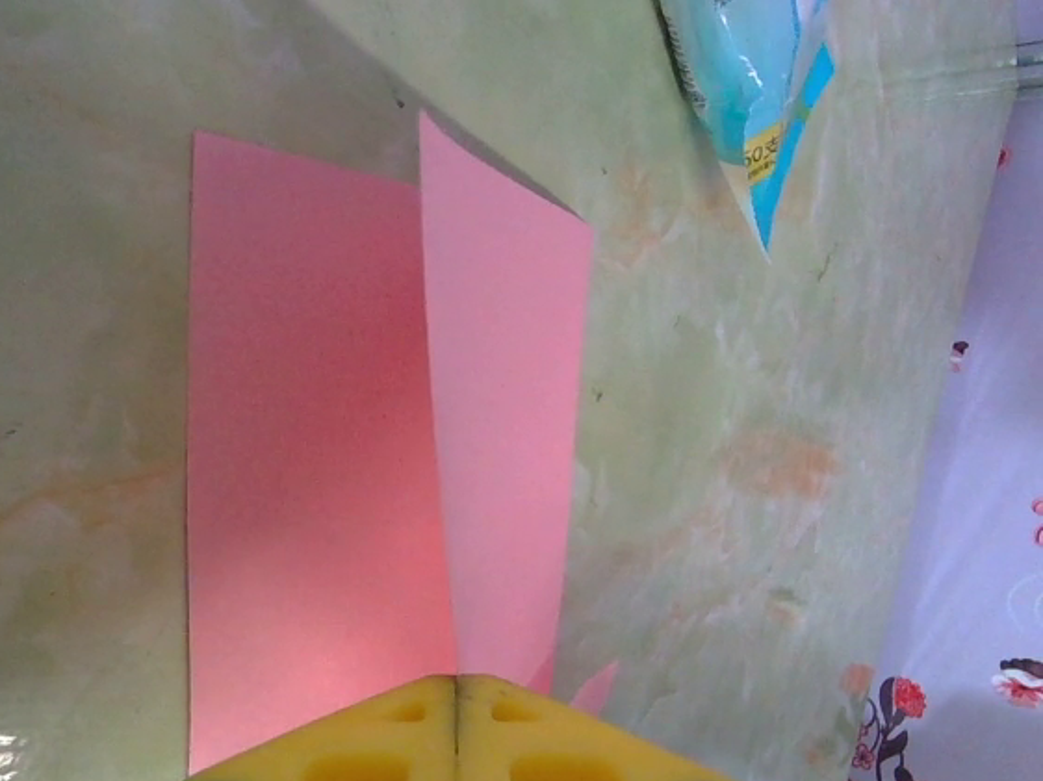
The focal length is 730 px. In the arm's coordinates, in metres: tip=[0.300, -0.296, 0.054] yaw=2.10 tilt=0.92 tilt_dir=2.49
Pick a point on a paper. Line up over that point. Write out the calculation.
Paper: pixel (368, 557)
Spot straight below the gripper: (274, 588)
Offset right in the picture: about 0.021 m
Offset up in the picture: about 0.000 m
Picture right, in the arm's axes = (cos(yaw), sin(yaw)) = (cos(2.10), sin(2.10)) = (-0.505, 0.863)
Picture up, in the arm's axes = (-sin(yaw), cos(yaw)) = (-0.863, -0.505)
Move = offset right * picture right + offset up * picture up = 0.021 * (-0.505, 0.863) + 0.000 * (-0.863, -0.505) = (-0.011, 0.018) m
New position = tip + move = (0.300, -0.296) + (-0.011, 0.018) = (0.289, -0.278) m
Length of the move = sqrt((-0.011)^2 + 0.018^2) = 0.021 m
Lined up before the move (within 0.02 m)? 0.021 >= 0.02, so no
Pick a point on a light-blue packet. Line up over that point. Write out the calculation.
Light-blue packet: pixel (752, 56)
Spot straight below the gripper: (274, 588)
Offset right in the picture: about 0.122 m
Offset up in the picture: about 0.105 m
Picture right, in the arm's axes = (cos(yaw), sin(yaw)) = (cos(2.10), sin(2.10)) = (-0.505, 0.863)
Picture up, in the arm's axes = (-sin(yaw), cos(yaw)) = (-0.863, -0.505)
Move = offset right * picture right + offset up * picture up = 0.122 * (-0.505, 0.863) + 0.105 * (-0.863, -0.505) = (-0.152, 0.052) m
New position = tip + move = (0.300, -0.296) + (-0.152, 0.052) = (0.148, -0.244) m
Length of the move = sqrt((-0.152)^2 + 0.052^2) = 0.161 m
Lined up before the move (within 0.02 m)? 0.161 >= 0.02, so no
